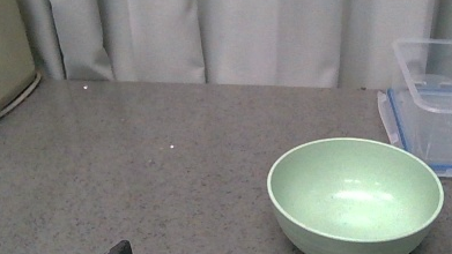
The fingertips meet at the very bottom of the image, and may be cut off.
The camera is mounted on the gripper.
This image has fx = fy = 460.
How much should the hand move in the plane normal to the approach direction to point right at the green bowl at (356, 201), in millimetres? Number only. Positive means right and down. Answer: 64, 179
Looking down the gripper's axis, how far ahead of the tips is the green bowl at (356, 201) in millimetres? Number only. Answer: 262
